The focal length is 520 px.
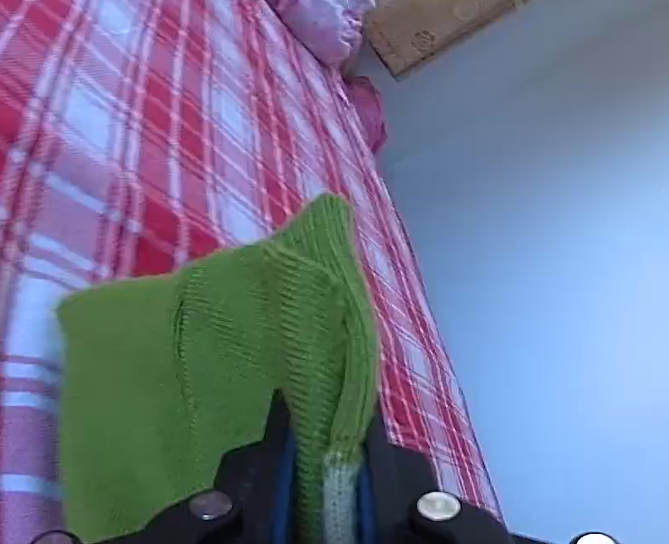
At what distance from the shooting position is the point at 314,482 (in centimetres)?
9.3

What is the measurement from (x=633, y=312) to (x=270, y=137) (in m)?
1.102

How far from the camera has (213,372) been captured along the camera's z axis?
0.128 meters

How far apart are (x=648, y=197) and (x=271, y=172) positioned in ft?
4.073

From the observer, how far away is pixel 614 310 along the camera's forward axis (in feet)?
4.060

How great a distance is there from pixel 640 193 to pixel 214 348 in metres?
1.506

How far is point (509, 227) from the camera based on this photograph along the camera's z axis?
59.77 inches

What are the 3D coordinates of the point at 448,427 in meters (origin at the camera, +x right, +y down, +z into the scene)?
(0.147, 0.198, 0.634)

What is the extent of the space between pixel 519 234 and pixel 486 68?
0.662 meters

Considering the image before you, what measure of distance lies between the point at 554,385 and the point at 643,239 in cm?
47.4

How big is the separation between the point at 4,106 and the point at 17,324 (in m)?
0.120

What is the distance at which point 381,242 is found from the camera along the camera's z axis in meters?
0.768

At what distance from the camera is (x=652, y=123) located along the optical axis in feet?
4.404

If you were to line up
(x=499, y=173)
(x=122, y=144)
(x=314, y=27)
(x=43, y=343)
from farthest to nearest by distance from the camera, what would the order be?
(x=499, y=173) → (x=314, y=27) → (x=122, y=144) → (x=43, y=343)

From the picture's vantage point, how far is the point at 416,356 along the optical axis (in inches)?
25.94

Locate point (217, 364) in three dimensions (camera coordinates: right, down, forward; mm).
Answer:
(-30, 23, 128)

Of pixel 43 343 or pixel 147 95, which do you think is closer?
pixel 43 343

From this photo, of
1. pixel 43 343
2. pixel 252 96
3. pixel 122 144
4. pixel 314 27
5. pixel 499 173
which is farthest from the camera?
pixel 499 173

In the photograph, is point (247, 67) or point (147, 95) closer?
point (147, 95)

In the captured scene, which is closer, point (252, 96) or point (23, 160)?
point (23, 160)

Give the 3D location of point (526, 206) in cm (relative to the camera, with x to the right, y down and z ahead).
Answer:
(58.9, -20.0, 151.0)

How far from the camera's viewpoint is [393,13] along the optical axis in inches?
63.53

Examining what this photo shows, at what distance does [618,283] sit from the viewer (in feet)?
4.127
